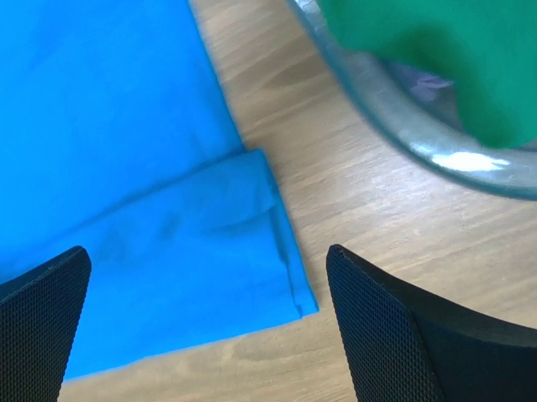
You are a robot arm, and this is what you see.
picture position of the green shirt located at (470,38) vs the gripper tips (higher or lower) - higher
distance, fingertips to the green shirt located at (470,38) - 101 millimeters
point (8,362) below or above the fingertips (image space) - below
